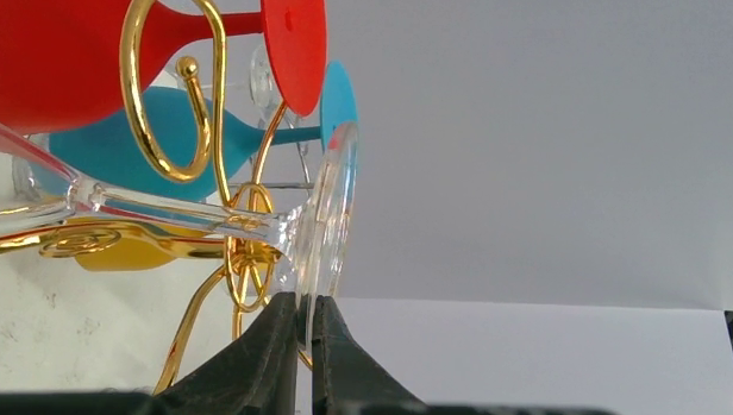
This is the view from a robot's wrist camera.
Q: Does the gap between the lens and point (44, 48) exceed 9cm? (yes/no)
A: Yes.
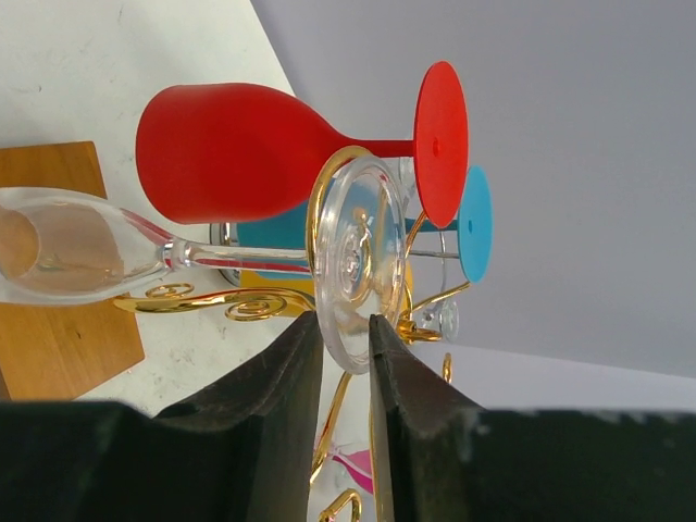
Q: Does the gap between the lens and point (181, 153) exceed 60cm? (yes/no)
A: No.
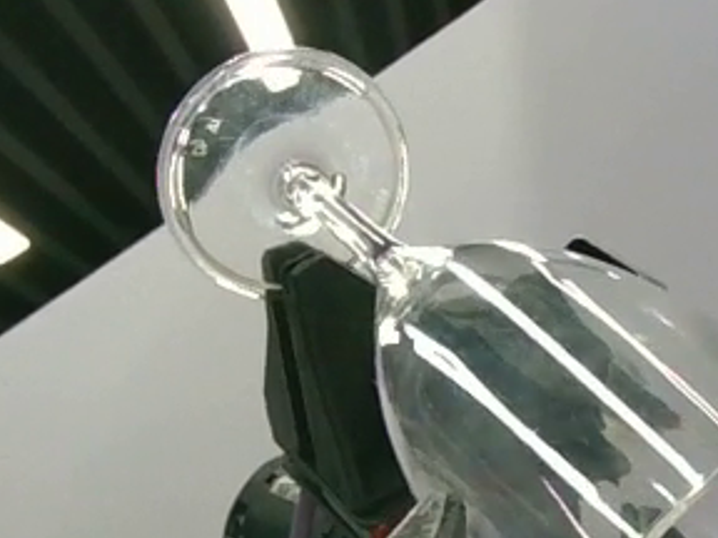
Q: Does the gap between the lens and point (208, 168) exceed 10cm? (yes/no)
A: Yes.
